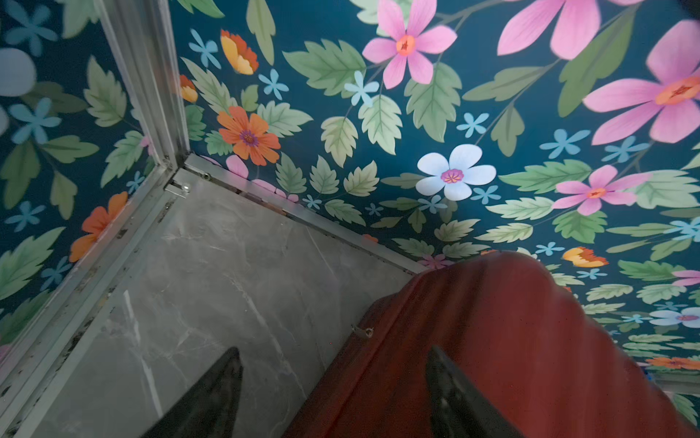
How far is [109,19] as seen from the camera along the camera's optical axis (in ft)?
0.719

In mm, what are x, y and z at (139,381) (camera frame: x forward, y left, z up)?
(255, 209, -159)

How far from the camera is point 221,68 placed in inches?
10.29

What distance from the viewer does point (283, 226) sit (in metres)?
0.385

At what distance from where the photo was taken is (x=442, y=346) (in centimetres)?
16.3

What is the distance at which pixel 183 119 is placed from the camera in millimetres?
332

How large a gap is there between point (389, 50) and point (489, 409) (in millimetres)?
233

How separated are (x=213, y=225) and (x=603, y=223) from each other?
1.654 feet

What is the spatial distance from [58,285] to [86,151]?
0.474 ft

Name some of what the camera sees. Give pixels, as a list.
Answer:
- shell (513,346)

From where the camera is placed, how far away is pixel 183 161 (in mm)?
369

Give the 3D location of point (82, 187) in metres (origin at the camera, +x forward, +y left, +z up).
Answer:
(0.266, 0.281, 0.035)

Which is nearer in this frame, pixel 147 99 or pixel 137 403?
pixel 137 403

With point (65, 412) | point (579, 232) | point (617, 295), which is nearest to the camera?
point (65, 412)

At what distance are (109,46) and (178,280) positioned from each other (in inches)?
9.43

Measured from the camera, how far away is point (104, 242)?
29.5 cm

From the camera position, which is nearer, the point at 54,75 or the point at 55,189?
the point at 54,75

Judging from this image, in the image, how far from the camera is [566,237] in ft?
1.071
